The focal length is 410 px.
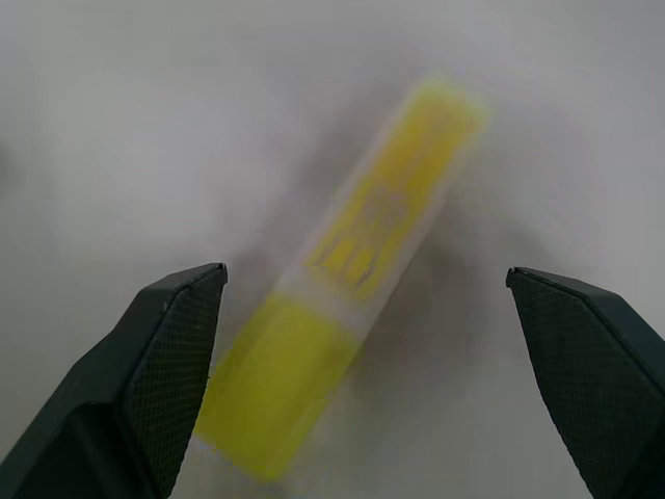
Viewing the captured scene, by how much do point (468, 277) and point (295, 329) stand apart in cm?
4.7

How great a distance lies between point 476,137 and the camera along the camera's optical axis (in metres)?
0.12

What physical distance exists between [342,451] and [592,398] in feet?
0.17

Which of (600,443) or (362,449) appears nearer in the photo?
(600,443)

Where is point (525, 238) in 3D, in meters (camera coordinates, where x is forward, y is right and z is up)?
(0.109, 0.053, 0.003)

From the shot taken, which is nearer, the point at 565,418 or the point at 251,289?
the point at 565,418

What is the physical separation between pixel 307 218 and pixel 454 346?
2.01 inches

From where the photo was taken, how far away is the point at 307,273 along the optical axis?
0.331ft

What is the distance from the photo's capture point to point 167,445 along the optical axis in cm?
6.5

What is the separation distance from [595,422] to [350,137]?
9.2cm

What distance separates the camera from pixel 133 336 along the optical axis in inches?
2.48

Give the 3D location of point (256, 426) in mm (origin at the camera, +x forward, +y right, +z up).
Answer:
(88, -15, -38)

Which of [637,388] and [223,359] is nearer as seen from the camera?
[637,388]

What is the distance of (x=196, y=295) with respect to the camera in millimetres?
81

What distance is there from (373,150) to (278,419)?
0.257 ft

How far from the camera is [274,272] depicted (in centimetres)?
10.9

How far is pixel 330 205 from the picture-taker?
116 mm

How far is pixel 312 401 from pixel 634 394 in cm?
6.0

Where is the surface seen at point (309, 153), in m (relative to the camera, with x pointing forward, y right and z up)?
(0.123, -0.006, 0.029)

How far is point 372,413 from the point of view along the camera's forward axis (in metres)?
0.09

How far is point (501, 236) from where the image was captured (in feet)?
0.36
